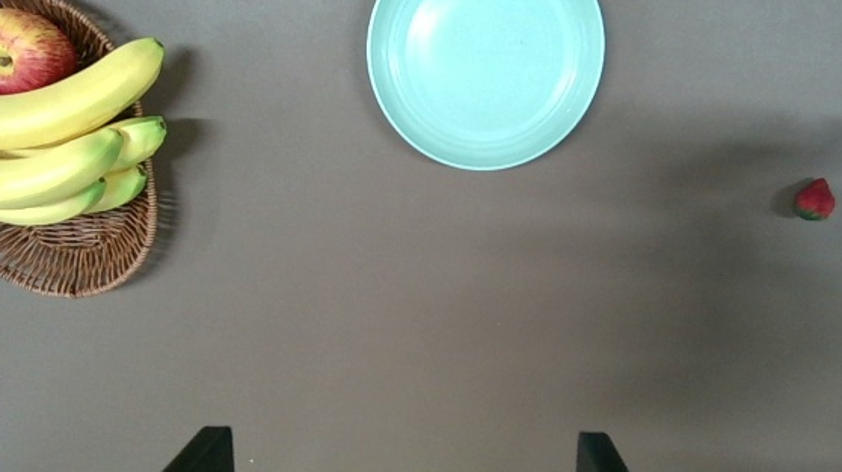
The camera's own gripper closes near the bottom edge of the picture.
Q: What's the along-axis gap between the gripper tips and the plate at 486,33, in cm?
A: 36
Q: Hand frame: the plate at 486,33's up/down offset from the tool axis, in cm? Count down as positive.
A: -21
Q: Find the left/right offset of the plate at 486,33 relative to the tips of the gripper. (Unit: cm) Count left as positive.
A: -5
